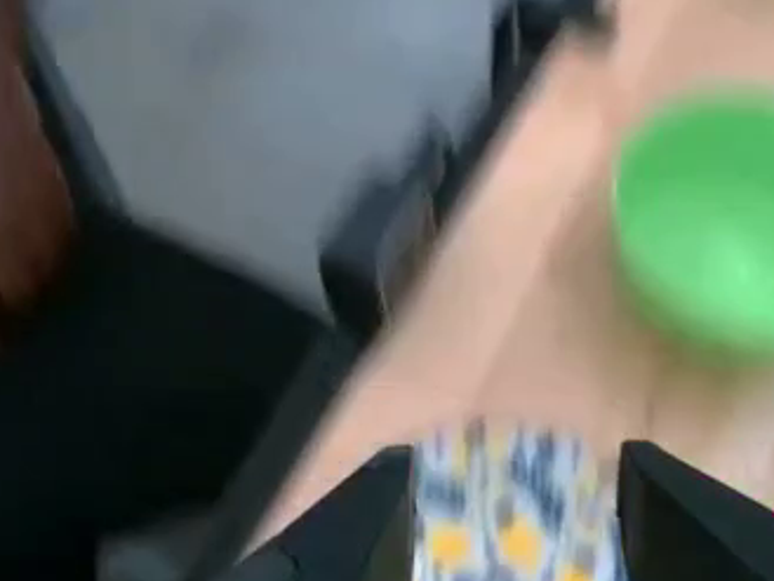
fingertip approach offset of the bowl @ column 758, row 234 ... 247 mm
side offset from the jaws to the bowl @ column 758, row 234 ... Right by 136 mm
